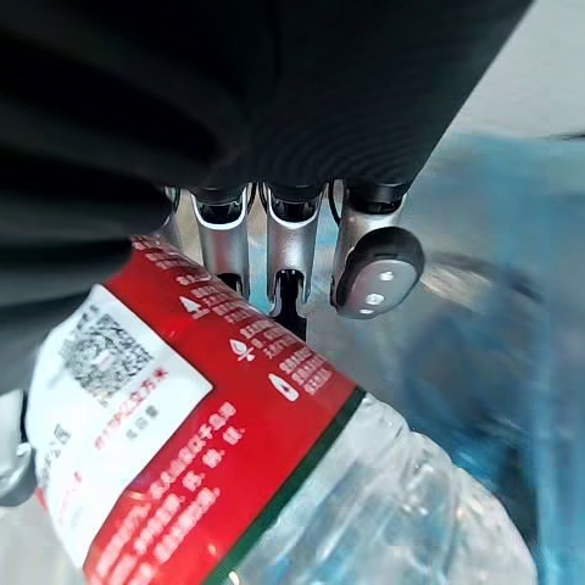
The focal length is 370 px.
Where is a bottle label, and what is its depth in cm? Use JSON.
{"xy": [183, 413], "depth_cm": 7.7}
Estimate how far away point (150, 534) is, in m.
0.074
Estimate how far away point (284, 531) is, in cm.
6.9
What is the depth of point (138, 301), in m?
0.091
